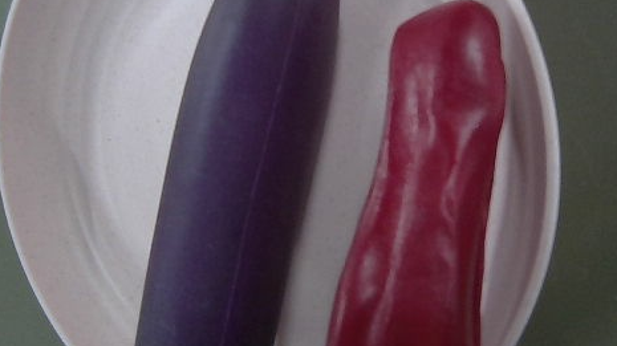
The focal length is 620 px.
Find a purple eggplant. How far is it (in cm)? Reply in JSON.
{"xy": [247, 133], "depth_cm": 17.1}
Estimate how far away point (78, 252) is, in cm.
23.5
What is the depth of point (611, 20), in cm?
16.9
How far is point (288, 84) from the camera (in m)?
0.172
